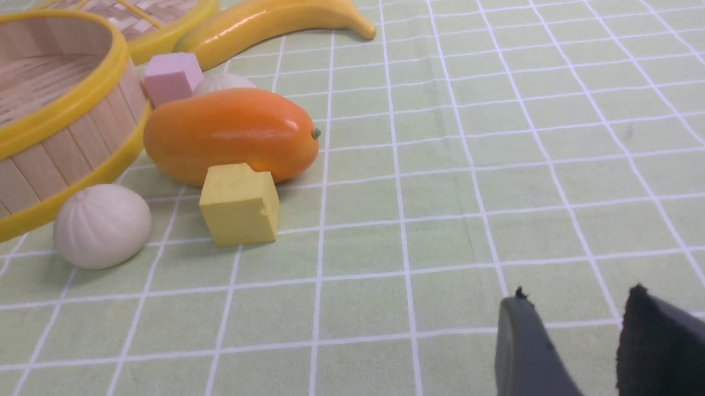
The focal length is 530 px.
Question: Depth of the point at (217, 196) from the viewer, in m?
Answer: 0.294 m

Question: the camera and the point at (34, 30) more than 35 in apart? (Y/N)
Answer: N

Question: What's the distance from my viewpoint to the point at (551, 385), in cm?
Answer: 8.3 cm

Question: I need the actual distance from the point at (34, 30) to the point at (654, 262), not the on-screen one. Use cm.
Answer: 50.0 cm

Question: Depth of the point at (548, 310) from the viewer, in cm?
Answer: 25.2 cm

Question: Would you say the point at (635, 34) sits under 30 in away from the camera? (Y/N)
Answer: Y

